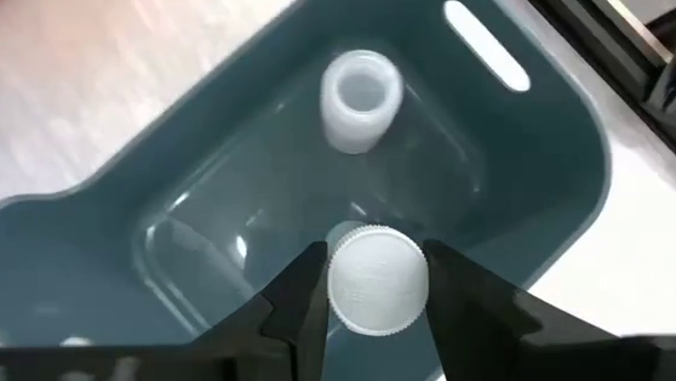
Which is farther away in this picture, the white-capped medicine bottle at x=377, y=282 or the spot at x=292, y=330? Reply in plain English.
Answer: Comparing how far the white-capped medicine bottle at x=377, y=282 and the spot at x=292, y=330 are from the camera, the farther is the white-capped medicine bottle at x=377, y=282.
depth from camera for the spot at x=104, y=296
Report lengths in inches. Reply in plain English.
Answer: The spot at x=104, y=296 is at a depth of 6.6 in.
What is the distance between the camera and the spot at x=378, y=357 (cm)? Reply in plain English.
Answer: In this image, the depth of the spot at x=378, y=357 is roughly 17.7 cm.
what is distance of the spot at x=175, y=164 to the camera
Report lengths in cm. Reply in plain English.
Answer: In camera coordinates, the spot at x=175, y=164 has a depth of 19.2 cm.
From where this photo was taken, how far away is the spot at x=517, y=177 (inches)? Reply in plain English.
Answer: The distance between the lens and the spot at x=517, y=177 is 7.3 in.
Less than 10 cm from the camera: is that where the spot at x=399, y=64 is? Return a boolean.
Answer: False
